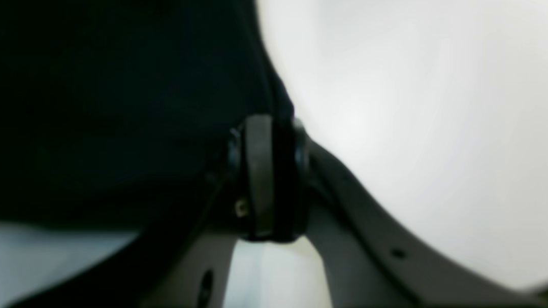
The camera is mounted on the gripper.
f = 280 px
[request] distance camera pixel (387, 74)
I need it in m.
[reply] The depth is 0.177 m.
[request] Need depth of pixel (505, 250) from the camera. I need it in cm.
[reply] Around 20.3 cm.
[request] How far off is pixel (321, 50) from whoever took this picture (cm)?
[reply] It's about 16.8 cm away.
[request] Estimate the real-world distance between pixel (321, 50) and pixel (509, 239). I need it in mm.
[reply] I get 199 mm.
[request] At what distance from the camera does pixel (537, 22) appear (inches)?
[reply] Looks like 8.2 in.
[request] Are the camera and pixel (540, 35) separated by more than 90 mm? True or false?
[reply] True.
